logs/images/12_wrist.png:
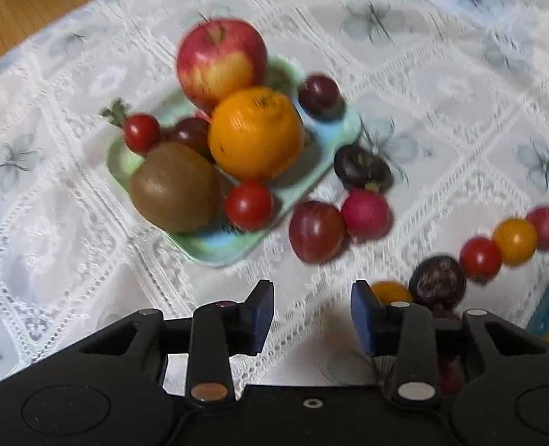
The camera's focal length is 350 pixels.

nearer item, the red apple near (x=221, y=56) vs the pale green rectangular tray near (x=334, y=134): The red apple.
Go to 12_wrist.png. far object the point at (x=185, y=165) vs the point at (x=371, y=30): The point at (x=371, y=30).
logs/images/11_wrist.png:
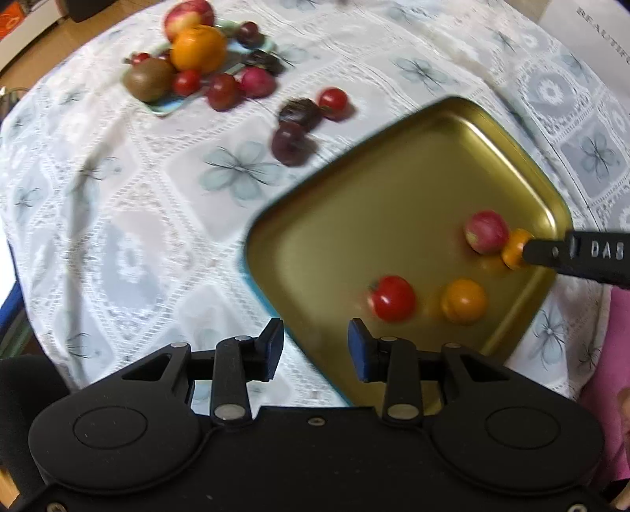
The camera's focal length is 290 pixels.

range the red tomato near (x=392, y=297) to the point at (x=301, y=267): 2.8 inches.
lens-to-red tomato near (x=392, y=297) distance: 7.7 inches.
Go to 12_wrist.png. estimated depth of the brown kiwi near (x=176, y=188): 8.4 inches.
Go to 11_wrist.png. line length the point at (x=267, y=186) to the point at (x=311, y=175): 2.2 inches.
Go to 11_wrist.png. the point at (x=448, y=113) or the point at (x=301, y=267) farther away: The point at (x=448, y=113).
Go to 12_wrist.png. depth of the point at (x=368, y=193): 9.2 inches.
